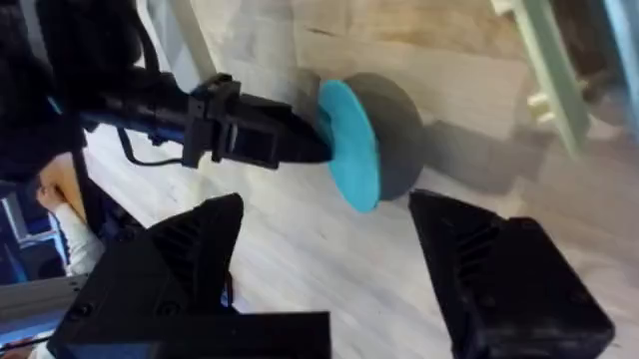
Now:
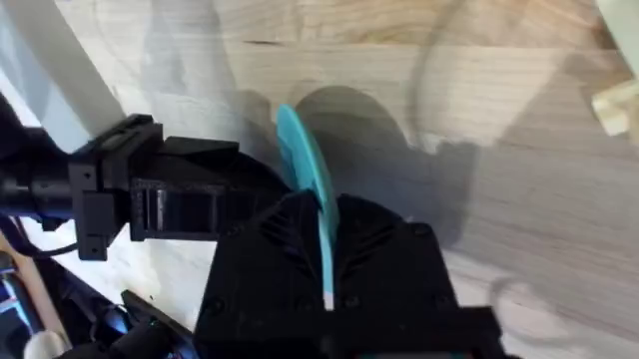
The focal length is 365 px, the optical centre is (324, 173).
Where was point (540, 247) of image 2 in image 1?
[493, 203]
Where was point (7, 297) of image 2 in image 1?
[49, 229]
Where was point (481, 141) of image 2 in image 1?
[463, 121]
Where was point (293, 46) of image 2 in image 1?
[342, 37]
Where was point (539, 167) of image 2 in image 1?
[498, 144]
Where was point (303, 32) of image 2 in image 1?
[350, 28]
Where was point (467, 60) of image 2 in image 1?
[460, 63]
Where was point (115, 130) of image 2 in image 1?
[208, 79]
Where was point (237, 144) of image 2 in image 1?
[290, 106]
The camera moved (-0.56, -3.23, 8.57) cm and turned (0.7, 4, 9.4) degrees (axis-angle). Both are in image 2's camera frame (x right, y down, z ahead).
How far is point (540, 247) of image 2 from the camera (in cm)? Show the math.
Match in image 1: (493, 203)
Lens distortion: small
Corrected for the turn = (493, 203) rotated by (-0.7, -4, -9.4) degrees = (466, 181)
Disparity in x = 466 − 540 = -74 px
Pixels from centre = 466 − 324 = 142 px
Depth = (focal length × move right − pixels from centre × move ahead) ÷ disparity = (365 × (-0.56) − 142 × 8.57) ÷ (-74) = (-204.4 − 1216.94) ÷ (-74) = -1421.34 ÷ (-74) = 19.2 cm
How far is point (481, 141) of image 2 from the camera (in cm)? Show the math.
Match in image 1: (463, 121)
Lens distortion: small
Corrected for the turn = (463, 121) rotated by (-0.7, -4, -9.4) degrees = (425, 107)
Disparity in x = 425 − 481 = -56 px
Pixels from centre = 425 − 324 = 101 px
Depth = (focal length × move right − pixels from centre × move ahead) ÷ disparity = (365 × (-0.56) − 101 × 8.57) ÷ (-56) = (-204.4 − 865.57) ÷ (-56) = -1069.97 ÷ (-56) = 19.1 cm
